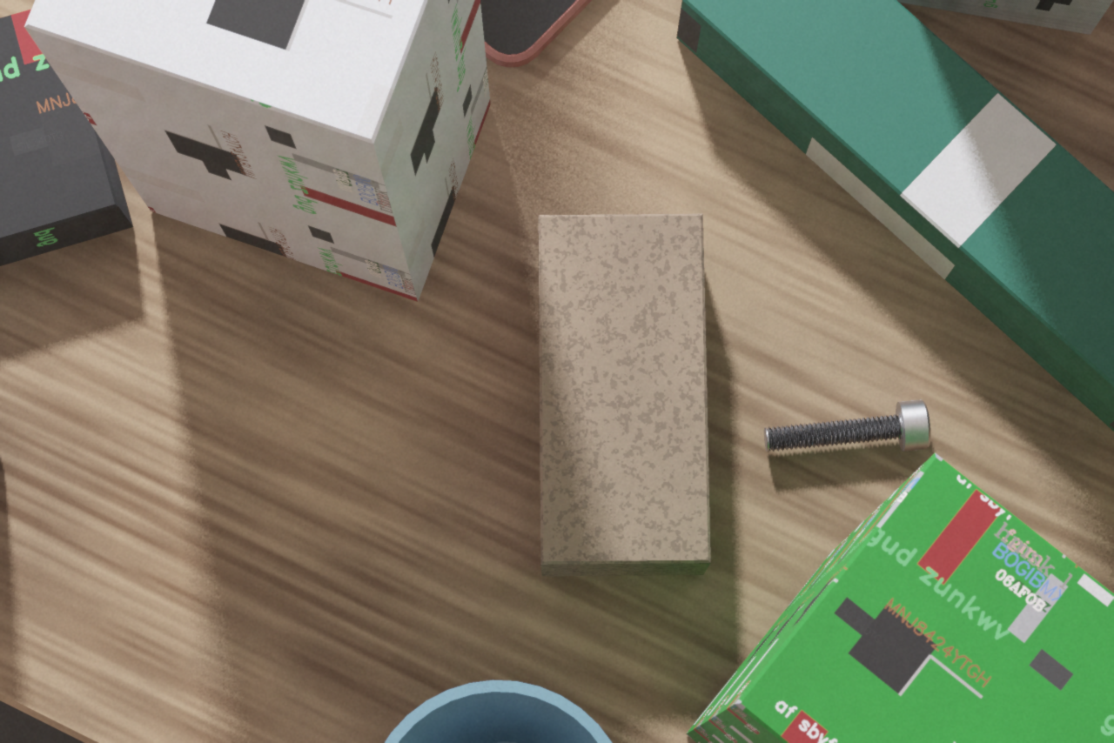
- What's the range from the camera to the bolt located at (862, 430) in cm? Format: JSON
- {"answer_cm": 67.5}
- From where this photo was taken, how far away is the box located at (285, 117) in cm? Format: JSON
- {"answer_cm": 53.4}
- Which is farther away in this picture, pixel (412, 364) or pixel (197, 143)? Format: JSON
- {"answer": "pixel (412, 364)"}
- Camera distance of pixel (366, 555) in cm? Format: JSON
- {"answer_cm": 67.9}
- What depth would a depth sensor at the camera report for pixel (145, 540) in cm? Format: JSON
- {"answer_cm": 68.0}
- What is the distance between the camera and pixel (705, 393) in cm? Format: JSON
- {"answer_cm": 65.4}
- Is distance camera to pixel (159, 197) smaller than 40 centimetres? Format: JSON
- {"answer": false}
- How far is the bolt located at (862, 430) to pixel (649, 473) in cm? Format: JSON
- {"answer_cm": 7.2}
